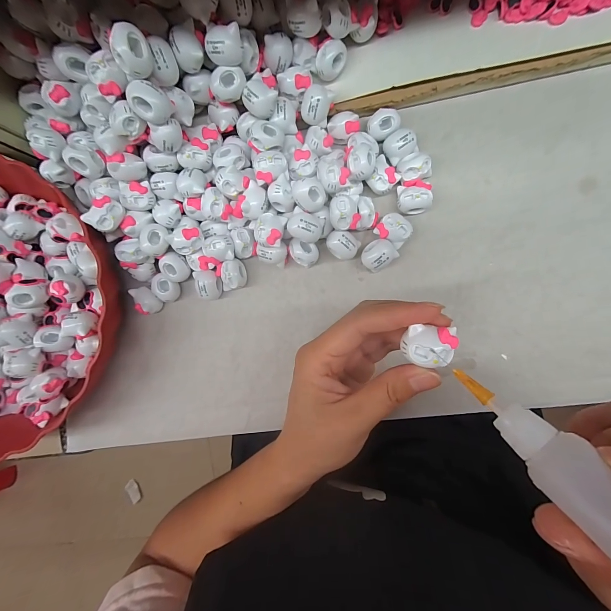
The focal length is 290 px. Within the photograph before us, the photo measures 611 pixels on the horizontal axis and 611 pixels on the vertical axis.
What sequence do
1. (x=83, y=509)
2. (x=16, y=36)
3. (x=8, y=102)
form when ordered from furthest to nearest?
1. (x=83, y=509)
2. (x=8, y=102)
3. (x=16, y=36)

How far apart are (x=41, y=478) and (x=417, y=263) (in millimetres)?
1940

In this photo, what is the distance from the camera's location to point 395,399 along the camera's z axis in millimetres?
150

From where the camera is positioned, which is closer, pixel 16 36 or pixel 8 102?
pixel 16 36

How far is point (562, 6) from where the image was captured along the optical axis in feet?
0.61

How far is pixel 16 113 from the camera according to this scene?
217 millimetres

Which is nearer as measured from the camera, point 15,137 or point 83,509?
point 15,137

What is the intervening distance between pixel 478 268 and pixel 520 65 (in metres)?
0.14

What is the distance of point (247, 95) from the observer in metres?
0.20

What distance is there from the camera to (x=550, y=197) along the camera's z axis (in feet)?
0.69

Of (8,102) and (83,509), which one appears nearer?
(8,102)

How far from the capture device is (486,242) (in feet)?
0.73

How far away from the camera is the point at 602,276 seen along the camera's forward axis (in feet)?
0.68

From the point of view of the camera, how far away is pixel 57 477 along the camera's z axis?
4.849 ft

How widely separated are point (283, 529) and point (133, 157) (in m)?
0.28

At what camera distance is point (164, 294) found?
0.818 feet

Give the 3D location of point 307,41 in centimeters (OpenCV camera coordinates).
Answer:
(0.1, -19.2, 20.1)

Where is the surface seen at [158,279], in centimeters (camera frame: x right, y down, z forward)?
(-12.4, -2.2, 24.7)

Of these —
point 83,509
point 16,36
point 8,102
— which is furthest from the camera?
point 83,509

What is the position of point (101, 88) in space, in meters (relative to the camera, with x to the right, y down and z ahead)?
(-0.126, -0.134, 0.175)

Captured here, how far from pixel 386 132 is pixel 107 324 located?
259 mm

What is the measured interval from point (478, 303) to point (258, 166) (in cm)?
19.7

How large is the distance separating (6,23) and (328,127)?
215 mm
